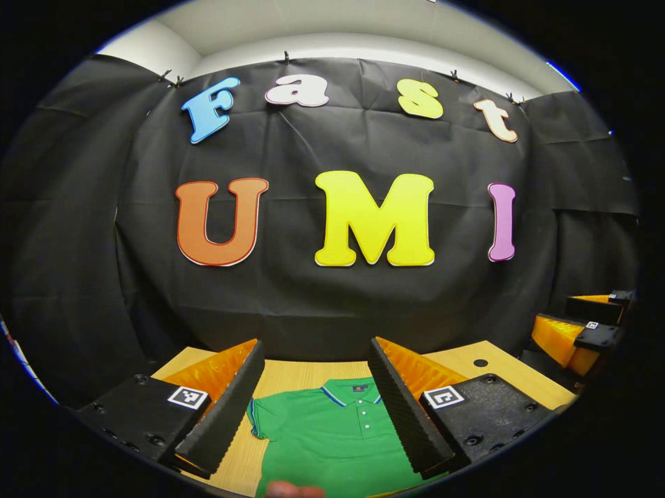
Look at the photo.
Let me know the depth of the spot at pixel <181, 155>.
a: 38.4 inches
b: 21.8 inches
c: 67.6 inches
b
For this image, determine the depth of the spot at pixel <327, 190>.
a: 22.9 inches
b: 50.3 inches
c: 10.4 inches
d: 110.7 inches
a
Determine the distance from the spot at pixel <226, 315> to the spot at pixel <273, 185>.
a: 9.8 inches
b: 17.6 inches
b
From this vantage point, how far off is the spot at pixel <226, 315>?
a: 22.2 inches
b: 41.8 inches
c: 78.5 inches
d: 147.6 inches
a
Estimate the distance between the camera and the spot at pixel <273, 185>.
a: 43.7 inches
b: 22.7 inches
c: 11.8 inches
b
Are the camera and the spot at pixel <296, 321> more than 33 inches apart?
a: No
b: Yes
a
